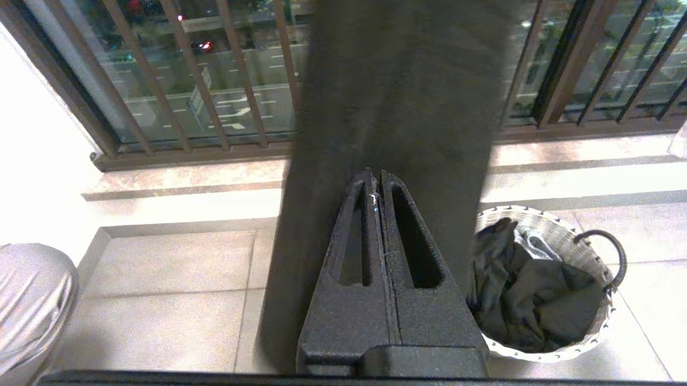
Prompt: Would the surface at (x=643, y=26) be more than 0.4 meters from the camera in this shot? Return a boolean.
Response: true

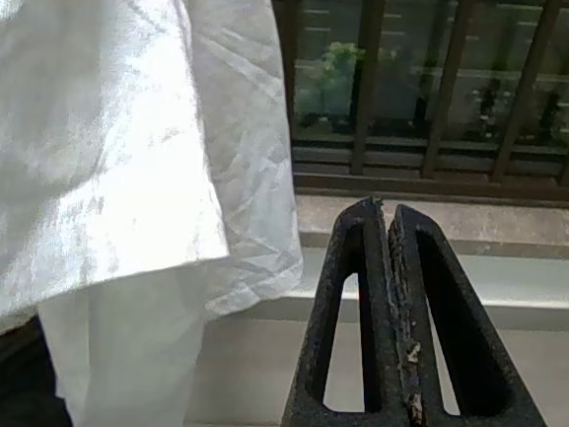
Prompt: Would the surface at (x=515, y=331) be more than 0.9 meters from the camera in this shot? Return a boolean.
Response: true

